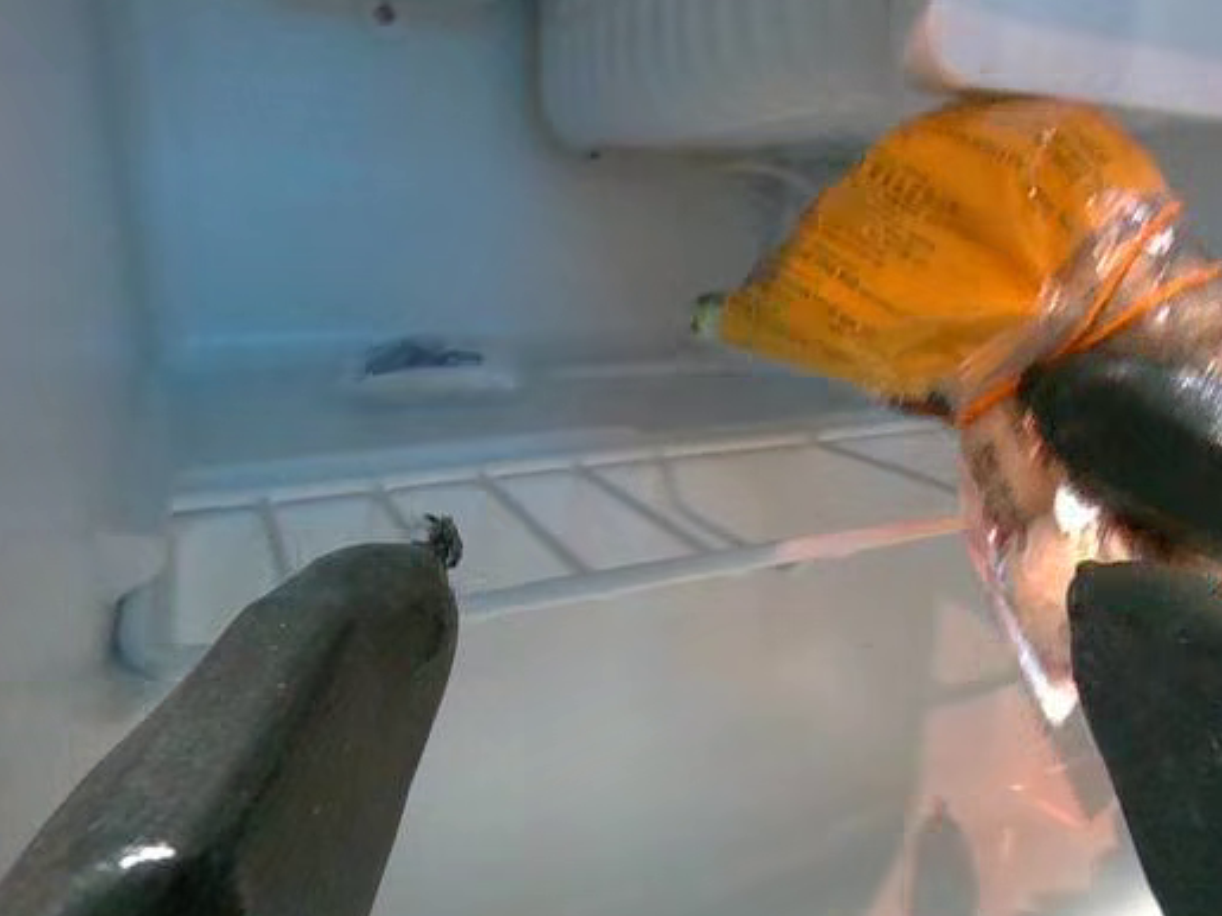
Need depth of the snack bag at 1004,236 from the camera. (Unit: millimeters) around 161mm
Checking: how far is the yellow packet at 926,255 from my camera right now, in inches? around 6.6in
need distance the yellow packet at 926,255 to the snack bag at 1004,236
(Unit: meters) around 0.013m
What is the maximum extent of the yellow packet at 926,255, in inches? around 2.7in
